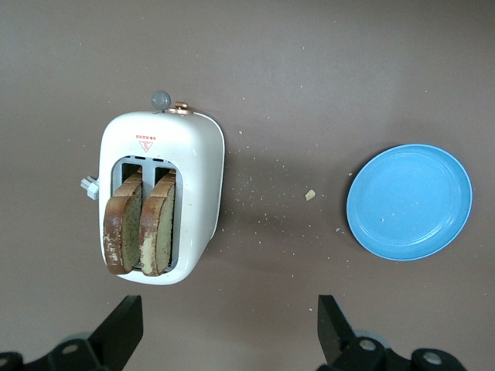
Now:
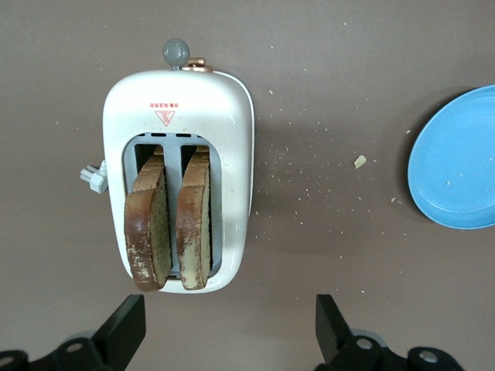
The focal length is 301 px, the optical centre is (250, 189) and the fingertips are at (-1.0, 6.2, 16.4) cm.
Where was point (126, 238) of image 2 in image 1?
[104, 229]
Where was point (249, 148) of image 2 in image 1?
[208, 174]
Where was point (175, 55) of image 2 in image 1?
[160, 102]
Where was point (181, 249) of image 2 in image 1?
[142, 240]
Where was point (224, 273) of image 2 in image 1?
[180, 269]
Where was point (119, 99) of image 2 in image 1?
[114, 129]
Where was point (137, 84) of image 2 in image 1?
[128, 121]
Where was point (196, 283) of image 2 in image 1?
[151, 269]
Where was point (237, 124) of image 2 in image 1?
[197, 156]
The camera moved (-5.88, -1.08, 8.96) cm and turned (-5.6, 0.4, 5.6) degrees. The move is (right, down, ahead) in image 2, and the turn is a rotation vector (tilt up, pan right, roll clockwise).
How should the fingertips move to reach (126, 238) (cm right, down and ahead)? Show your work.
In image 1: (104, 229)
Lens distortion: small
With the camera's turn undone = (104, 229) rotated by (5.6, -0.4, -5.6) degrees = (106, 213)
Parallax in y = 213 - 238 = -25 px
Pixels from centre = 213 - 189 = 24 px
Depth = (focal length * move down - pixels from centre * move ahead) / parallax = (301 * (-1.08) - 24 * 8.96) / (-25) = (-325.08 - 215.04) / (-25) = -540.12 / (-25) = 21.6 cm
Right of the camera = (x - centre x) * depth / focal length = (126 - 250) * 21.6 / 301 = -8.9 cm
Down from the camera = (y - centre y) * depth / focal length = (238 - 189) * 21.6 / 301 = 3.5 cm
From the fingertips = (right, down, depth) - fingertips = (-8.9, 3.5, 21.6) - (-1.0, 6.2, 16.4) = (-7.9, -2.7, 5.2) cm
Is that point where the fingertips would close? no
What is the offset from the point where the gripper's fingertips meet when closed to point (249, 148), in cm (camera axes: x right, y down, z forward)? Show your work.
In image 1: (208, 174)
Lens distortion: small
With the camera's turn undone = (208, 174) rotated by (5.6, -0.4, -5.6) degrees = (203, 149)
Parallax in x = 203 - 249 = -46 px
Pixels from centre = 203 - 250 = -47 px
Depth = (focal length * move right - pixels from centre * move ahead) / parallax = (301 * (-5.88) - (-47) * 8.96) / (-46) = (-1769.88 - (-421.12)) / (-46) = -1348.76 / (-46) = 29.3 cm
Right of the camera = (x - centre x) * depth / focal length = (249 - 250) * 29.3 / 301 = -0.1 cm
Down from the camera = (y - centre y) * depth / focal length = (148 - 189) * 29.3 / 301 = -4.0 cm
From the fingertips = (right, down, depth) - fingertips = (-0.1, -4.0, 29.3) - (-1.0, 6.2, 16.4) = (0.9, -10.2, 12.9) cm
Is that point where the fingertips would close? no
